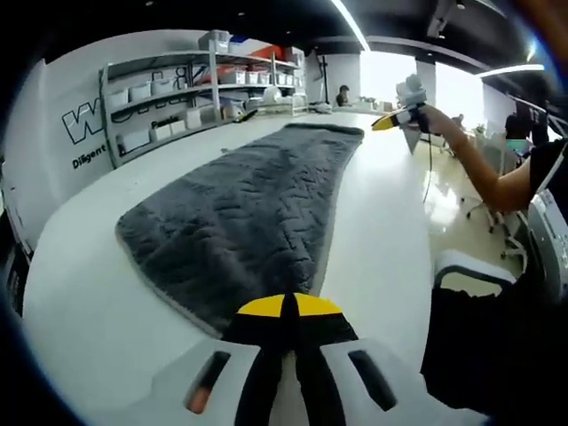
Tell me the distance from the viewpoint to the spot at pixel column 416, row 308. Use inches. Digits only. 4.0
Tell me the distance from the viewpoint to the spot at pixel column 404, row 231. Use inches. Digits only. 6.9
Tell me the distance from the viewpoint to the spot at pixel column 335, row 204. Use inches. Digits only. 8.7
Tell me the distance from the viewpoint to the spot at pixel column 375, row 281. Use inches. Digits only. 5.1
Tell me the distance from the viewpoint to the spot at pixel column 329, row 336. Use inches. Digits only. 2.7
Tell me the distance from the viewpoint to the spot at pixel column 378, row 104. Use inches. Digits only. 119.1
